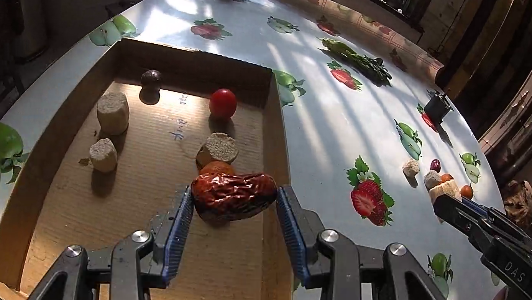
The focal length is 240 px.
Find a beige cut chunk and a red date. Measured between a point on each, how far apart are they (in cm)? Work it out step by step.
Beige cut chunk: pixel (113, 110), depth ≈ 18.8 cm
Red date: pixel (222, 198), depth ≈ 10.8 cm
Gap across the image ≈ 11.2 cm
Depth gap = 18.8 - 10.8 = 8.0 cm
Total distance = sqrt(gap across the image^2 + depth gap^2) = sqrt(11.2^2 + 8.0^2) = 13.8 cm
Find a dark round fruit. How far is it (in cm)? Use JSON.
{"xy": [151, 78], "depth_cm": 24.3}
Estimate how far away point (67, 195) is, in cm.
15.5
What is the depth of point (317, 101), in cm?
32.5
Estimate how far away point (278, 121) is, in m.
0.23
